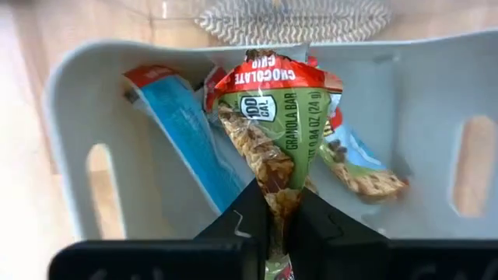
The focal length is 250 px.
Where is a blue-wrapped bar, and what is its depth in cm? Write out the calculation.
Location: (191, 136)
Opposite edges: (172, 143), (207, 120)
Apparent size = sqrt((207 - 172)**2 + (143 - 120)**2) = 42 px
Physical size ~ 2.3 cm
Depth = focal length * physical size / apparent size = 250 * 2.3 / 42 = 13.7 cm
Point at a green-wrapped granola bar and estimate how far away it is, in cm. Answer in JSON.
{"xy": [271, 133], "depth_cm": 8.1}
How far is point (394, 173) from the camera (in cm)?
18.7
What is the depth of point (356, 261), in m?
0.042
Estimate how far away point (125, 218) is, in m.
0.128
